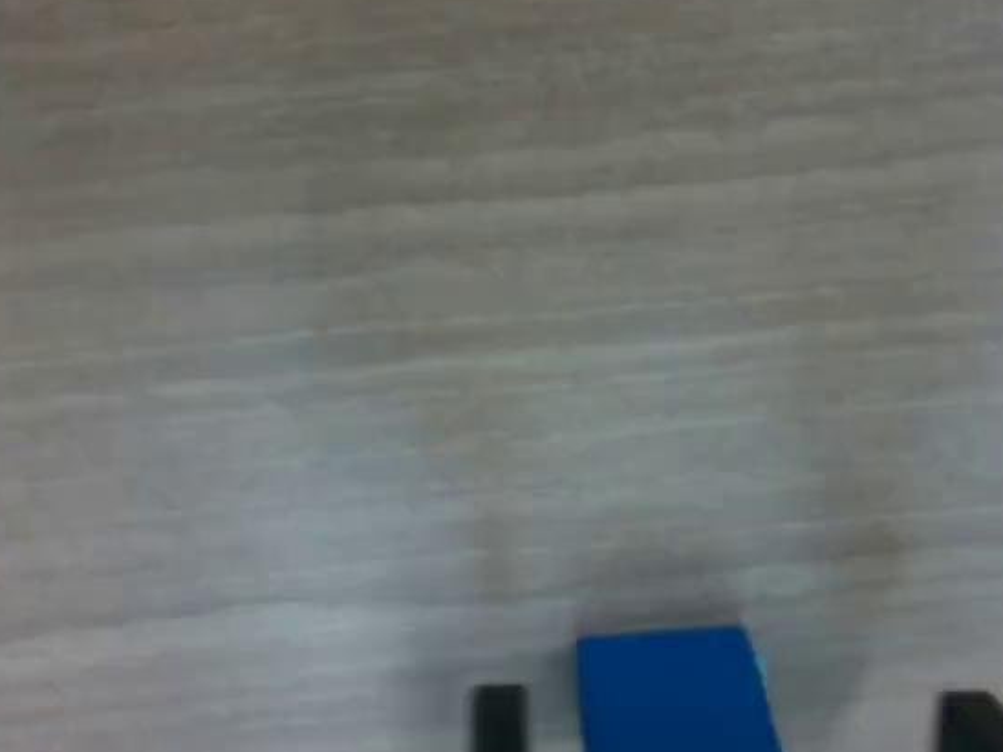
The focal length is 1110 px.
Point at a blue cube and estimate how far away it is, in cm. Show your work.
Position in the image: (676, 719)
Edges: (582, 721), (766, 709)
Size in the image = sqrt((766 - 582)^2 + (721 - 709)^2) = 184 px
Real size ≈ 2.5 cm
Distance = focal length * real size / size in the image = 1110 * 2.5 / 184 = 15.1 cm
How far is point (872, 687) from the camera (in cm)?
17.4
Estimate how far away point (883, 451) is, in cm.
15.2
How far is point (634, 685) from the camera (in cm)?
15.8
